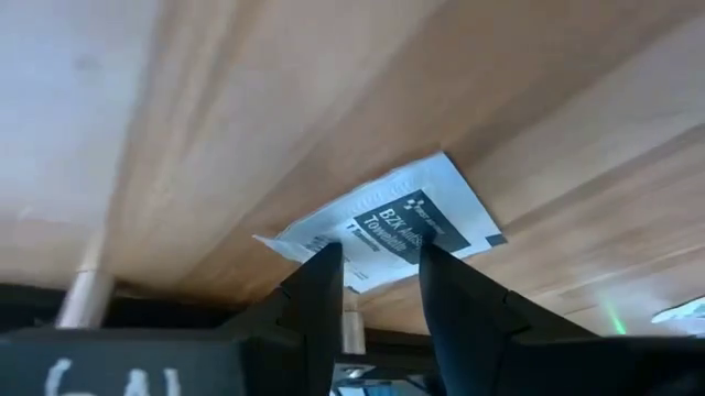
- Depth estimate for the spot at (331, 145), please.
A) 0.113 m
B) 0.184 m
C) 0.070 m
D) 0.043 m
- C)
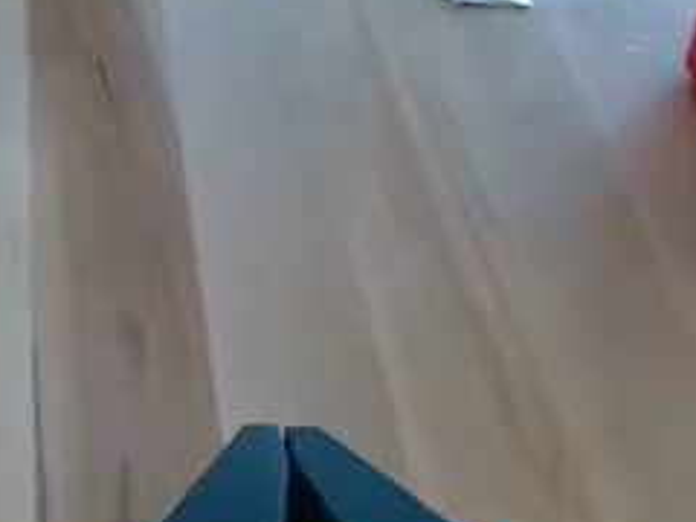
- Depth estimate for the spot at (97, 256), please.
A) 0.144 m
B) 0.412 m
C) 0.695 m
D) 0.244 m
- D)
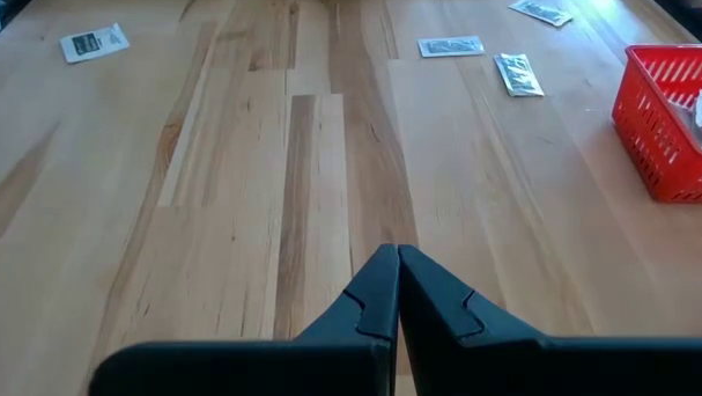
- Depth estimate for the spot at (558, 125), please.
A) 0.518 m
B) 0.297 m
- B)
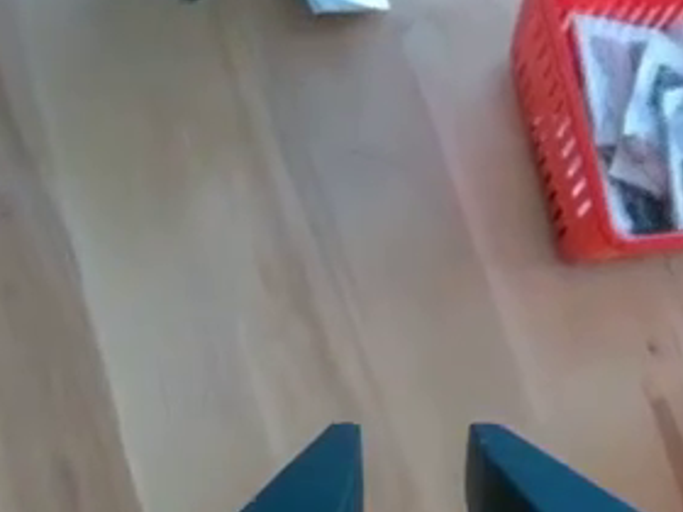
- Depth estimate for the spot at (193, 59), please.
A) 0.119 m
B) 0.292 m
C) 0.186 m
D) 0.076 m
- B)
